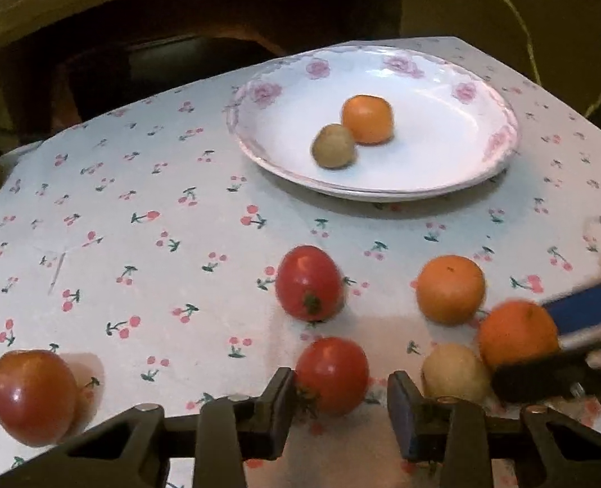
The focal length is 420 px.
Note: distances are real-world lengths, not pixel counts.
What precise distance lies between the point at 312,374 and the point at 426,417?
0.142 feet

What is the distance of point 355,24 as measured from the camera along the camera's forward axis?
1.291 ft

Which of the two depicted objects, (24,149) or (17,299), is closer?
(17,299)

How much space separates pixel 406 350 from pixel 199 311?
86 mm

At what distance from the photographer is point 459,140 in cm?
22.8

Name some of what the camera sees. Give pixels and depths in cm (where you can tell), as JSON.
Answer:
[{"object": "tomato", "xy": [309, 282], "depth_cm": 15.3}, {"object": "kiwi", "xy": [333, 146], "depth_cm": 20.6}, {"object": "white floral plate", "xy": [451, 173]}]

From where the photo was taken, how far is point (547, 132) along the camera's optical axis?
24.6 centimetres

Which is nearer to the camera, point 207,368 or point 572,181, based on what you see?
point 207,368

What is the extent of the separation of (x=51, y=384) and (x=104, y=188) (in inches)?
5.50

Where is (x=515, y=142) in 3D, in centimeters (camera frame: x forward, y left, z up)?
(19.1, -10.9, 5.4)

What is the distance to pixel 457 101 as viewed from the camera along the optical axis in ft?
0.81

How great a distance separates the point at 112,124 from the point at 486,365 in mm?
290

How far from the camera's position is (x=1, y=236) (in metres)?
0.21

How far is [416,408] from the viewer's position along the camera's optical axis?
9.4cm

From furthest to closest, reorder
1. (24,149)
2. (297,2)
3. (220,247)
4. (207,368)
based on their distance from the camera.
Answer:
(297,2) > (24,149) > (220,247) > (207,368)

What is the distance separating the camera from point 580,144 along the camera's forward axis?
238mm

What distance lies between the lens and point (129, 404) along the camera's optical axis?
14.3 cm

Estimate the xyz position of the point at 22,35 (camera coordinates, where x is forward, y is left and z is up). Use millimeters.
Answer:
(218, 198, 150)
